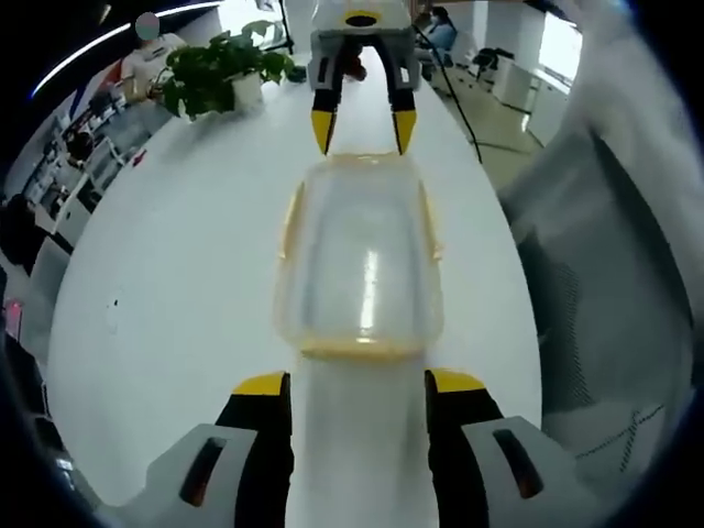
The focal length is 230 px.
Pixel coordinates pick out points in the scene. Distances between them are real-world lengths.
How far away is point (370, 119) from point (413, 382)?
0.447 metres

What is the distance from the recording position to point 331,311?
21.3 cm

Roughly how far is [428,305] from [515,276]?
113mm

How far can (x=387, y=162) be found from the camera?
0.320 metres

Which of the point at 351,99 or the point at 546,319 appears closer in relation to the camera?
the point at 546,319

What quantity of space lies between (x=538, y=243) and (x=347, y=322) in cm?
25.5

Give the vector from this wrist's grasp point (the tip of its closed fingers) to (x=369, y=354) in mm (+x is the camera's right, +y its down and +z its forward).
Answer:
(12, 28, 68)

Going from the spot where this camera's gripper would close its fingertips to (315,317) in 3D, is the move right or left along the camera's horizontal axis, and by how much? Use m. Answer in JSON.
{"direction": "left", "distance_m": 0.037}

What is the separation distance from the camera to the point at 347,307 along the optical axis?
215 mm

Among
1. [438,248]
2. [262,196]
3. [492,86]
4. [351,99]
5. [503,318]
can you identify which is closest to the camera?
[503,318]

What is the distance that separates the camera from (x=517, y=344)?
183 millimetres

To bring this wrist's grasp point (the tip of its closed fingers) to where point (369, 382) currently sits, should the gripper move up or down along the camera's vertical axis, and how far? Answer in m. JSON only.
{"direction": "down", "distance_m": 0.049}

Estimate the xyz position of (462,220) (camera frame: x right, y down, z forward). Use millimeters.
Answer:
(127, -53, 260)

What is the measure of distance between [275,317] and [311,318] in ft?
0.121

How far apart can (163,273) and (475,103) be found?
337.5cm

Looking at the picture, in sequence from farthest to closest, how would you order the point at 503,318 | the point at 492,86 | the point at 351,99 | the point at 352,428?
1. the point at 492,86
2. the point at 351,99
3. the point at 503,318
4. the point at 352,428

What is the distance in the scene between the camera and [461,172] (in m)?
0.307

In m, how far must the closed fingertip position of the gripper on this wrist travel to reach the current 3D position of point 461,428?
0.078

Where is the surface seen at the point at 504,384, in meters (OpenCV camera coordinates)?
(0.137, 0.113, 0.166)

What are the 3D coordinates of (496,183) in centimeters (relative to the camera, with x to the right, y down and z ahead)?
(102.6, -60.1, 143.2)

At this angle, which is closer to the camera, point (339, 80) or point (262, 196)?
point (339, 80)

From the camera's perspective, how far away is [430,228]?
0.256 m

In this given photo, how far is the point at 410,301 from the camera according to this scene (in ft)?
0.703

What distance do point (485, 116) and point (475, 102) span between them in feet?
1.408

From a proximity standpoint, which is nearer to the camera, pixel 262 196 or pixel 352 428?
pixel 352 428

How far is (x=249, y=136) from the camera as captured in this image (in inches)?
15.91

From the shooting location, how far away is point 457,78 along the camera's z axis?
2.806 metres
